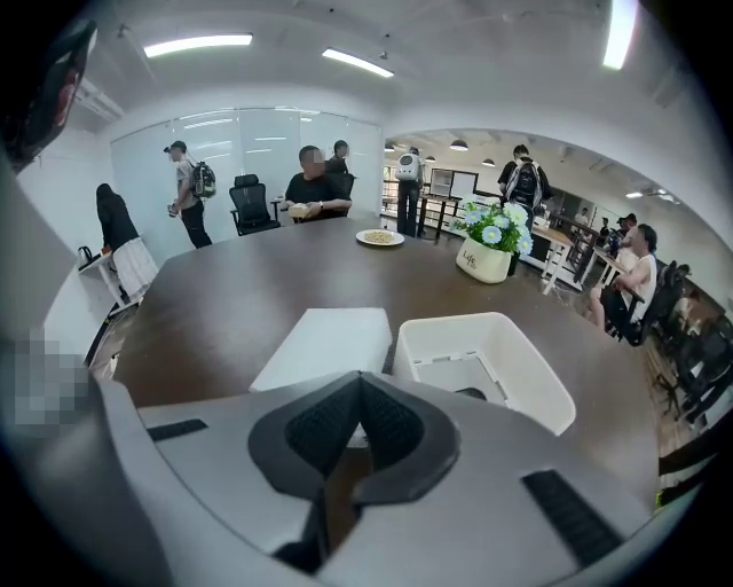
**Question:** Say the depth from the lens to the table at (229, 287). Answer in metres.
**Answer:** 0.31m

